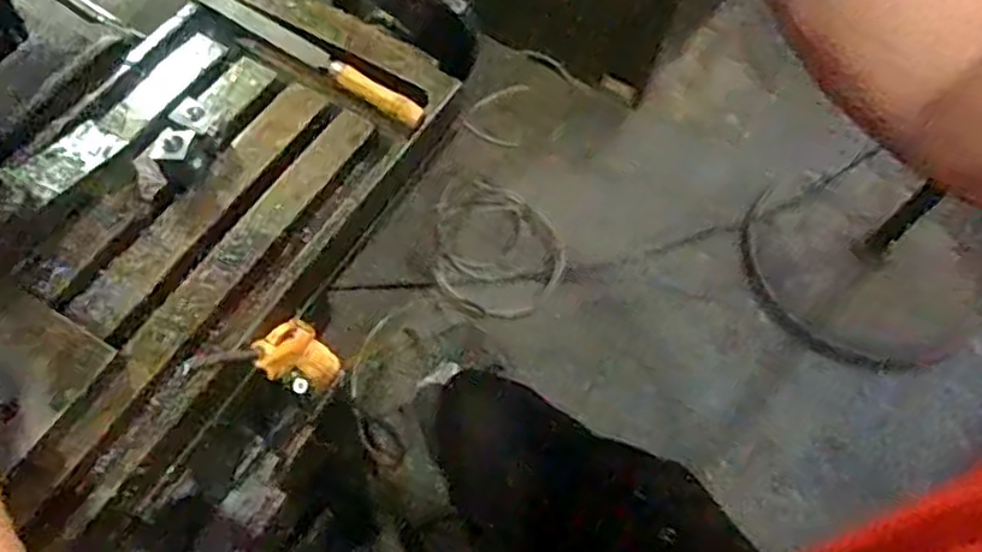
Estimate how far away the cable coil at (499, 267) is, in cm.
154.1
